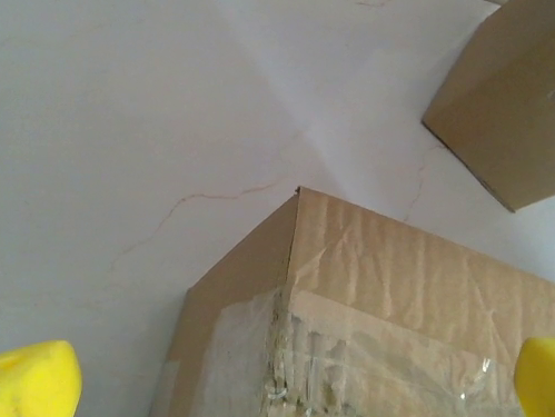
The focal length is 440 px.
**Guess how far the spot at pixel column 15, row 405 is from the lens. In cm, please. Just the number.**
7.6

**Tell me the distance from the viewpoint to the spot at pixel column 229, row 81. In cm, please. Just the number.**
34.6

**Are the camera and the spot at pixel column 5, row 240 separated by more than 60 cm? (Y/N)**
N

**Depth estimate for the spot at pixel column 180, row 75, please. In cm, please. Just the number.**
33.0

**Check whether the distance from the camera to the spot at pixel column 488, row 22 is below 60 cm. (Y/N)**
Y

